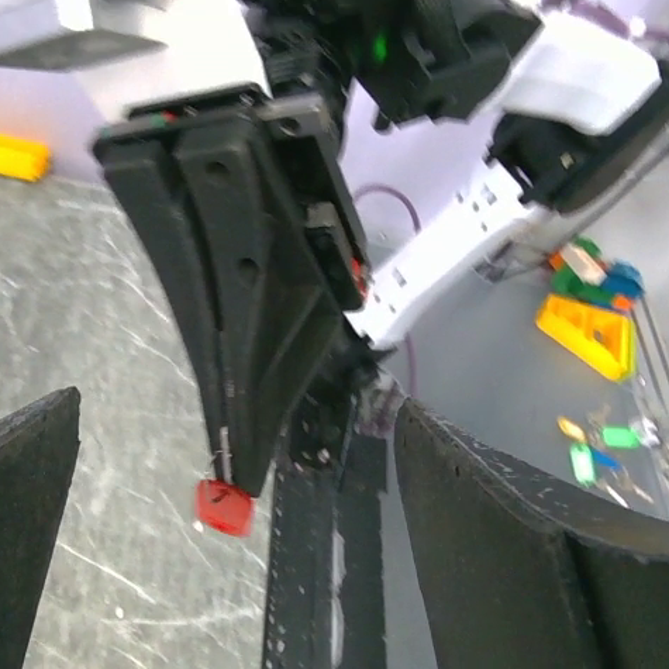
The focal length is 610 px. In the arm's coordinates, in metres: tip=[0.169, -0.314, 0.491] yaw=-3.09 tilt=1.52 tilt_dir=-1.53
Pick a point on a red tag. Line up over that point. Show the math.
Red tag: pixel (224, 507)
Where the gripper would land: (135, 668)
Error right in the image ≈ 0.011 m
Error up in the image ≈ 0.005 m
Image right, in the arm's axes = (cos(yaw), sin(yaw)) = (cos(-3.09), sin(-3.09)) = (-0.999, -0.052)
Image up, in the arm's axes = (-sin(yaw), cos(yaw)) = (0.052, -0.999)
Move = error right × image right + error up × image up = 0.011 × (-0.999, -0.052) + 0.005 × (0.052, -0.999) = (-0.011, -0.006) m
New position = tip + move = (0.169, -0.314) + (-0.011, -0.006) = (0.158, -0.320) m
Length of the move = √((-0.011)² + (-0.006)²) = 0.013 m
Already lined up (within 0.02 m)? 0.013 < 0.02, so yes
